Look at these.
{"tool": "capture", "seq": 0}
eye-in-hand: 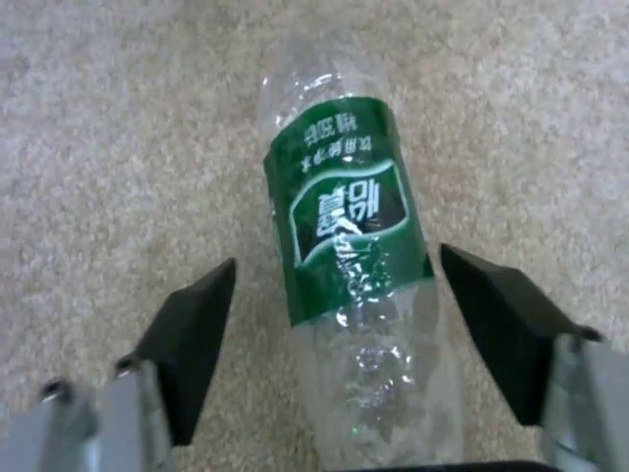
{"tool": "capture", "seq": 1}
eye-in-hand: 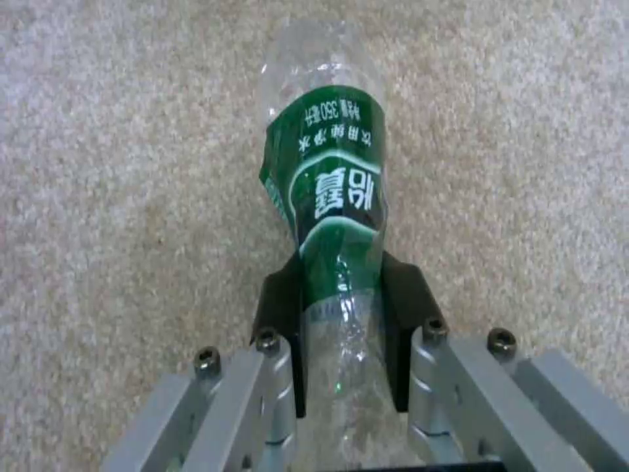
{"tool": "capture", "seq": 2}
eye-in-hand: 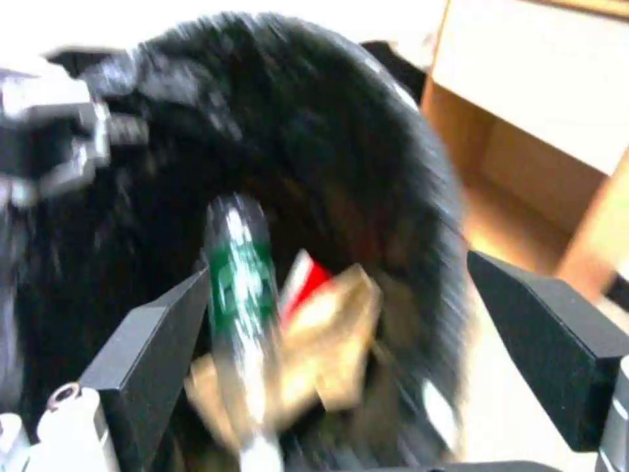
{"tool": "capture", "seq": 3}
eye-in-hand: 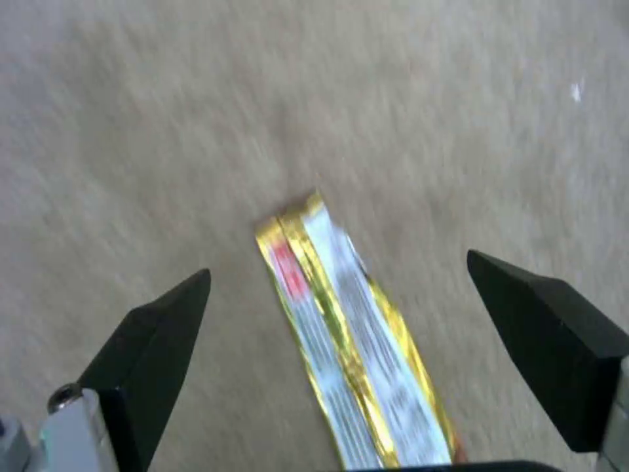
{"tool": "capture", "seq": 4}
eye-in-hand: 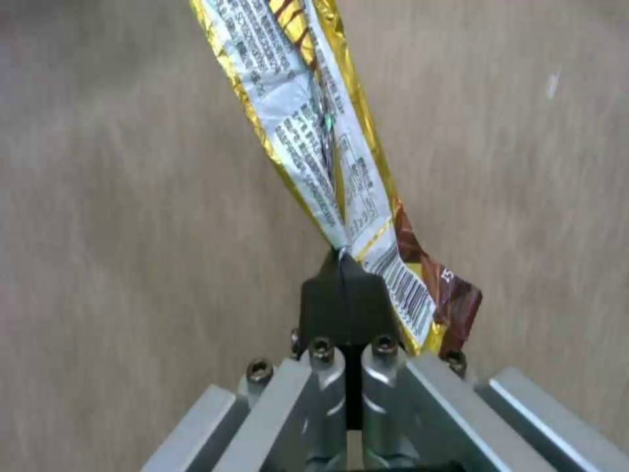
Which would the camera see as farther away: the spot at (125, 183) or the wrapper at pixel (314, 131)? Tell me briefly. The spot at (125, 183), by depth.
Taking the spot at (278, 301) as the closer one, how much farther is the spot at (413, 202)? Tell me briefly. 0.047 m.
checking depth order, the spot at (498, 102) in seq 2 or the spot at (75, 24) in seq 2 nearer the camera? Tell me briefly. That's the spot at (75, 24) in seq 2.
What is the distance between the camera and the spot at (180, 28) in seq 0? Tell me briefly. I'd say 0.191 m.
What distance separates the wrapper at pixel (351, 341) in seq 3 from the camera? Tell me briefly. The wrapper at pixel (351, 341) in seq 3 sits about 0.195 m away.
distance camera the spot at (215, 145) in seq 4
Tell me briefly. 0.297 m or so.
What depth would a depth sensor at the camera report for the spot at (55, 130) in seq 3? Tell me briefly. 0.204 m.
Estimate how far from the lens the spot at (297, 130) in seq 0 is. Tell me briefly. Maybe 0.131 m.
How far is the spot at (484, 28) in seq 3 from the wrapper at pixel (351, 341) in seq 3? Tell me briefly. Roughly 0.284 m in a straight line.
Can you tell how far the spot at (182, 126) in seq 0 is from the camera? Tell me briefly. Approximately 0.174 m.
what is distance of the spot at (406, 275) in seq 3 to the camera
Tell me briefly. Its depth is about 0.218 m.
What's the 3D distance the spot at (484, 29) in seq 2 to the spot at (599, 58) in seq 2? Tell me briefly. approx 0.196 m
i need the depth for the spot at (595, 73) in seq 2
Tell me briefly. Roughly 0.476 m.
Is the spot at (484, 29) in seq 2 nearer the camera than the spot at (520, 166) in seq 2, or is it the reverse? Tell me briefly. It looks like the spot at (484, 29) in seq 2 is nearer.
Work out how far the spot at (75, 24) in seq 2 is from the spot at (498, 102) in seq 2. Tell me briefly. Close to 0.697 m.
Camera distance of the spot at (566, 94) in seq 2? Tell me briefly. Maybe 0.512 m.
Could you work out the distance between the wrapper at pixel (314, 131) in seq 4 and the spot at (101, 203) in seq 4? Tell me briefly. roughly 0.213 m
